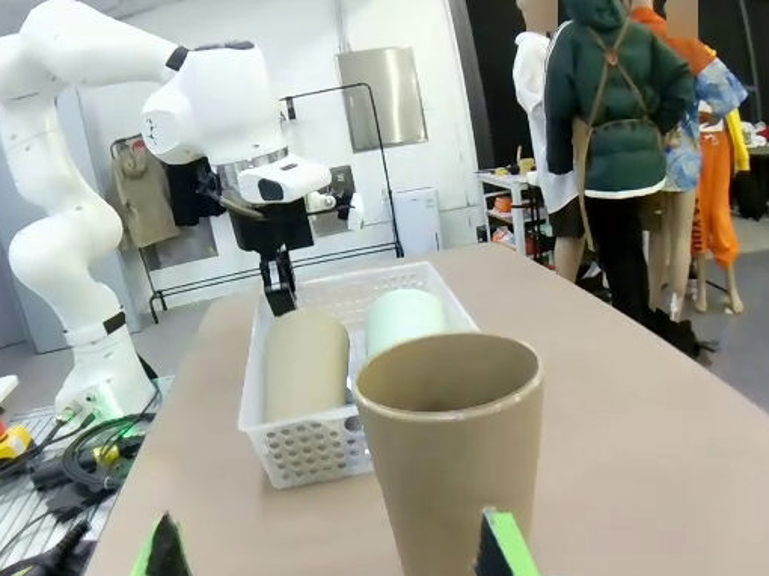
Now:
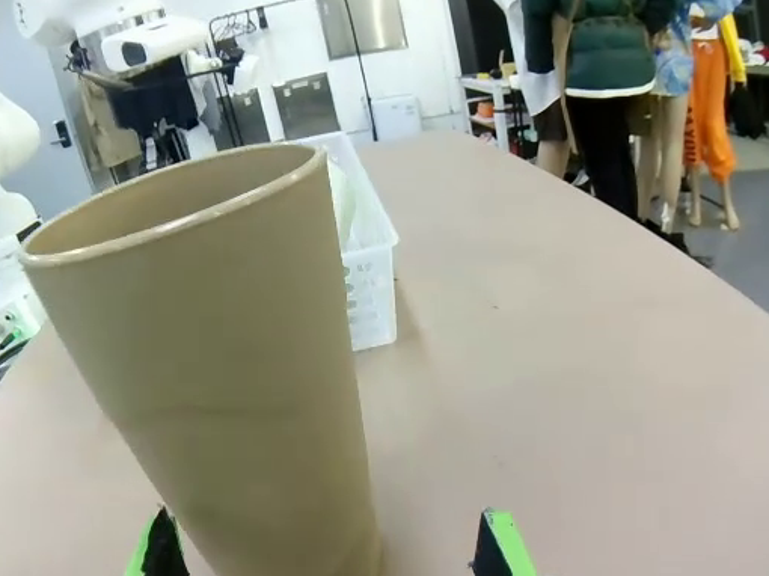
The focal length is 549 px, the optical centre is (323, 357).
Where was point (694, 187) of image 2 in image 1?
[700, 274]
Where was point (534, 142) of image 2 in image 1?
[550, 237]
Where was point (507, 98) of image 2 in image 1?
[524, 194]
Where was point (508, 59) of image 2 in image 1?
[527, 155]
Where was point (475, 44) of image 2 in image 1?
[492, 137]
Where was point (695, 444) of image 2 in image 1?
[712, 508]
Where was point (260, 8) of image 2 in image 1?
[288, 98]
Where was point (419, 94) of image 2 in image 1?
[438, 187]
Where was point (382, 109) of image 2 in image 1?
[402, 202]
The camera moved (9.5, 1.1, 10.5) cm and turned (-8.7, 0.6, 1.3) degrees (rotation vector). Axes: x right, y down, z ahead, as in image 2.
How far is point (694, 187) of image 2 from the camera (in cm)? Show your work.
In image 1: (700, 274)
Lens distortion: too large to triangulate
Depth by eye ≈ 207.0 cm
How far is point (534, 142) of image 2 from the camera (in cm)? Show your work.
In image 1: (550, 237)
Lens distortion: too large to triangulate
Depth by eye ≈ 248.3 cm
